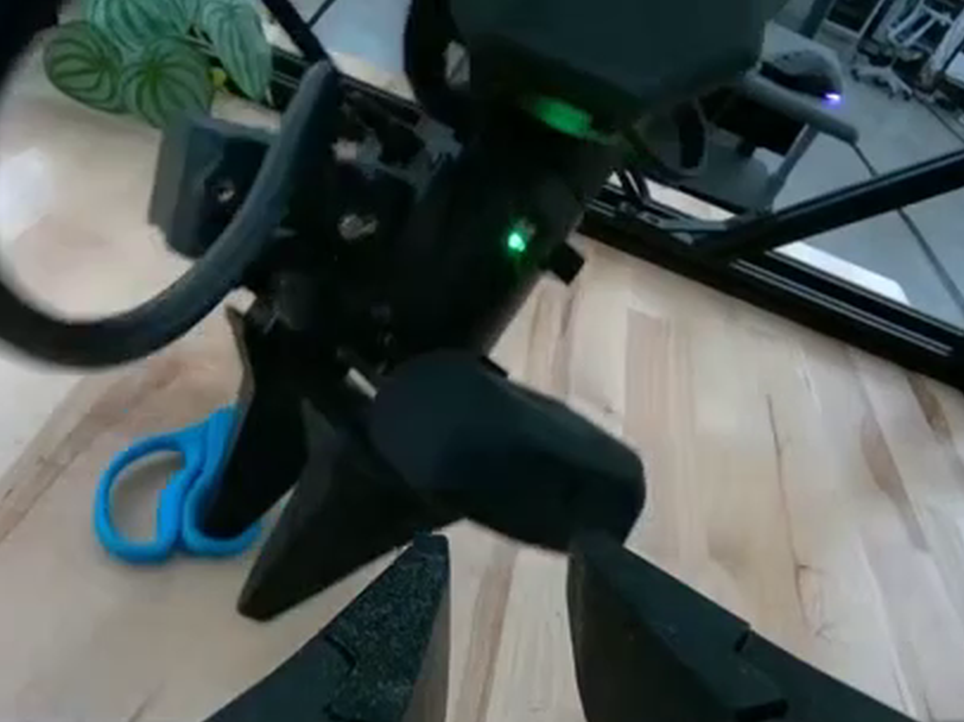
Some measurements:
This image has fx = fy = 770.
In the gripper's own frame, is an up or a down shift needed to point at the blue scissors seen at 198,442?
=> down
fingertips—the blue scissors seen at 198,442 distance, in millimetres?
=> ~201 millimetres
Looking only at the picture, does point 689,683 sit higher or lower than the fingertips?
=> lower
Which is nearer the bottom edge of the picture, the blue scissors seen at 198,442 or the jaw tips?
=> the jaw tips
